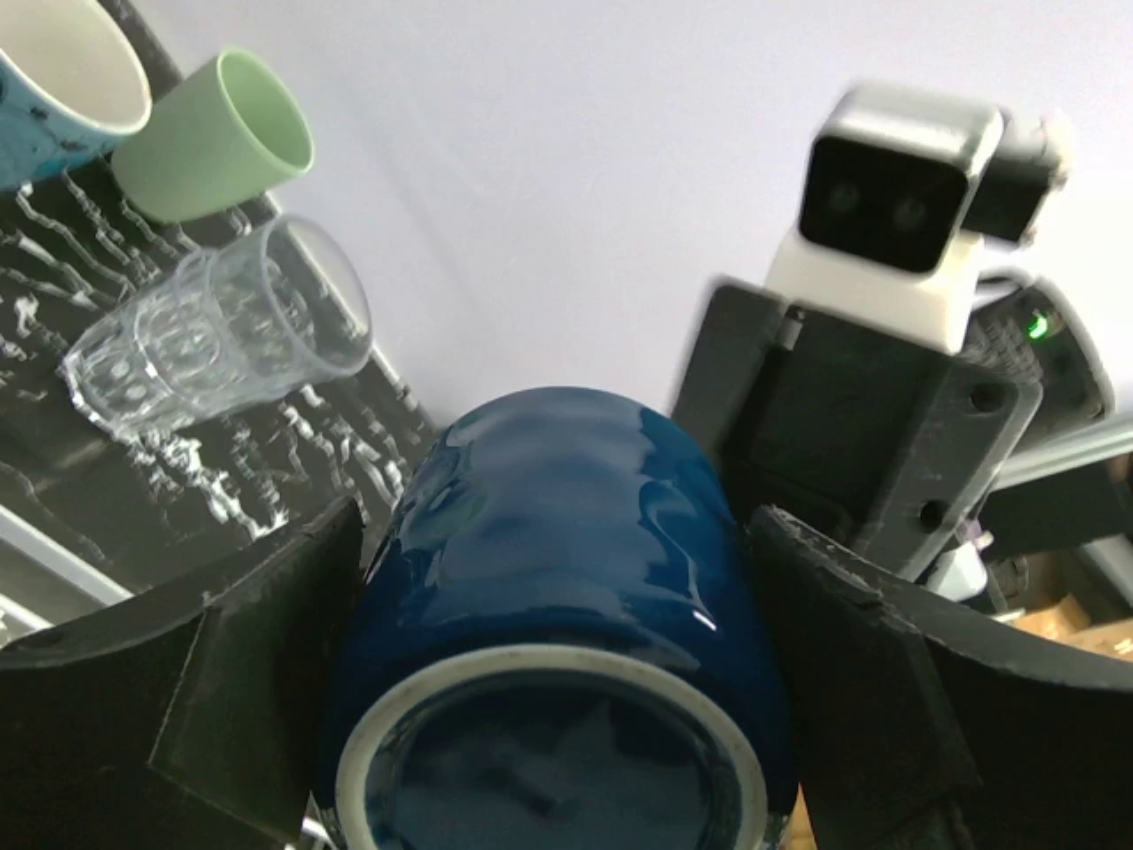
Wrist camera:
Query: Answer false or true: the light blue mug located at (73,78) is to the right of the dark navy mug located at (556,677).
Result: False
Query: In a selfie-style mirrored version of this photo, is the green tumbler on the left side?
Result: No
Query: In a horizontally flipped copy of this image, which side of the green tumbler would the dark navy mug located at (556,677) be on, left or right?
Result: Left
Query: Should a rope on the light blue mug located at (73,78) be pulled leftwards to centre it in the frame?
Result: No
